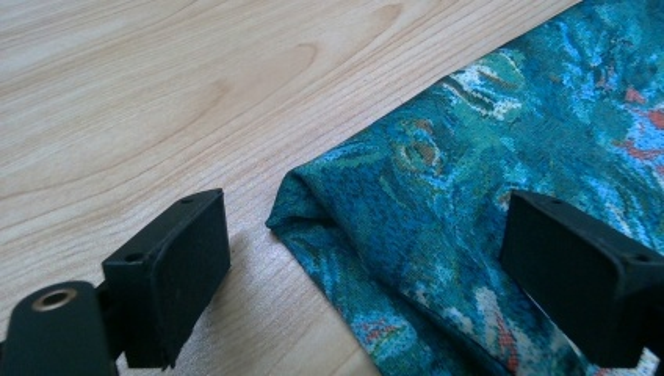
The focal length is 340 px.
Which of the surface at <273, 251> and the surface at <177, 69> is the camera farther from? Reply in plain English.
The surface at <177, 69>, it's more distant.
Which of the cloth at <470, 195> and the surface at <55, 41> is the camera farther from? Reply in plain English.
The surface at <55, 41>, it's more distant.
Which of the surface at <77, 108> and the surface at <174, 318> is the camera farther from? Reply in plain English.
The surface at <77, 108>, it's more distant.
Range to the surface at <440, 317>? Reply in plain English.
Close to 7.8cm.
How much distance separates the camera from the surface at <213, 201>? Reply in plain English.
About 8.5cm.
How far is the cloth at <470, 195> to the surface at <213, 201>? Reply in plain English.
It's about 6.8cm.
